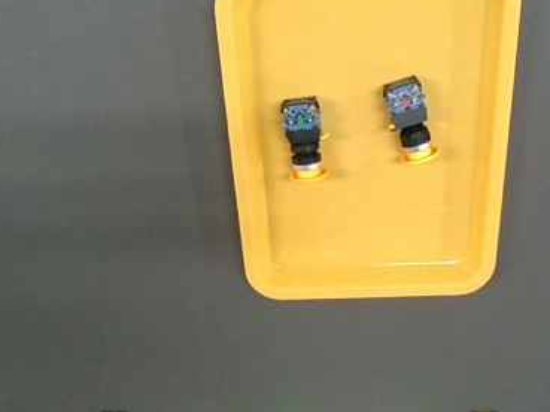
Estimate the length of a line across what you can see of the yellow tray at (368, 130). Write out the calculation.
Actual span ≈ 26.5 cm
Opposite edges: (228, 135), (509, 125)
Span in pixels = √((509 - 228)² + (135 - 125)²) = 281 px
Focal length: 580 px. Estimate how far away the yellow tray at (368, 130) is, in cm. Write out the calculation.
Depth = focal length × actual span / span in pixels = 580 × 26.5 / 281 = 54.7 cm
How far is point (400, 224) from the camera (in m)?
0.62
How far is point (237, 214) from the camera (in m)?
0.62
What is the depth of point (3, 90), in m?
0.56
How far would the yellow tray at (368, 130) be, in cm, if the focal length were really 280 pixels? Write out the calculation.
Depth = focal length × actual span / span in pixels = 280 × 26.5 / 281 = 26.4 cm
